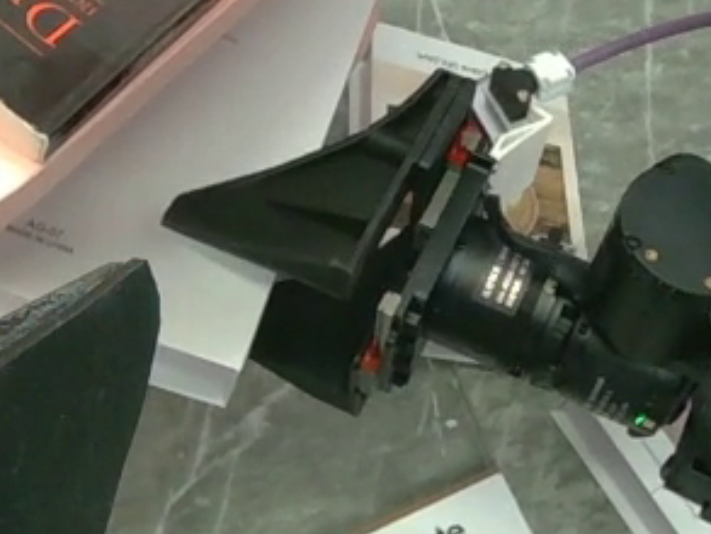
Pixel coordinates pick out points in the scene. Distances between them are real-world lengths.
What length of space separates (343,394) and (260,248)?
10.8 centimetres

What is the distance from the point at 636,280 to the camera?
35.2 centimetres

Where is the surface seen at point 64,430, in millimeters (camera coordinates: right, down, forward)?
(-32, 18, 124)

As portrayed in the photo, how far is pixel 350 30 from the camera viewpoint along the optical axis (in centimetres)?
48.0

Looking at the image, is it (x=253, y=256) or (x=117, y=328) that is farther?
(x=253, y=256)

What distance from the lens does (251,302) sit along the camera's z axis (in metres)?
0.40

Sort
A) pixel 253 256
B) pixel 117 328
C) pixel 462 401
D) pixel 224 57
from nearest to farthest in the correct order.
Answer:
pixel 117 328
pixel 253 256
pixel 224 57
pixel 462 401

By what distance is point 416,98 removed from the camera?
15.89 inches

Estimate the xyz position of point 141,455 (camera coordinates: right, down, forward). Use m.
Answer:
(-0.116, 0.103, 0.613)

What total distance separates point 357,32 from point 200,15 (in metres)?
0.19

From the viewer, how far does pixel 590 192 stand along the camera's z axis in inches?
30.57

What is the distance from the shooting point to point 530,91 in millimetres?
476

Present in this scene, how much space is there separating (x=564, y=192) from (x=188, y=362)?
38.6 centimetres

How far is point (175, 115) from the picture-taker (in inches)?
17.07

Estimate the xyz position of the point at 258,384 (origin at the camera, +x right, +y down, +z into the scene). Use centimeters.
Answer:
(-5.5, 6.9, 64.7)

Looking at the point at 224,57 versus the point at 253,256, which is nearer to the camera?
the point at 253,256

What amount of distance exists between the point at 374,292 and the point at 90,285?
325 mm

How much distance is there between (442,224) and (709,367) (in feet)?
0.38

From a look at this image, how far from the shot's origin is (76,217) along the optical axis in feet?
1.32

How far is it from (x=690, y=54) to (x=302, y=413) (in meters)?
0.47

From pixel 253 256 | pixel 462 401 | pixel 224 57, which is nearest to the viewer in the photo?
pixel 253 256

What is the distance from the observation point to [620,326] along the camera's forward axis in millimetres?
379
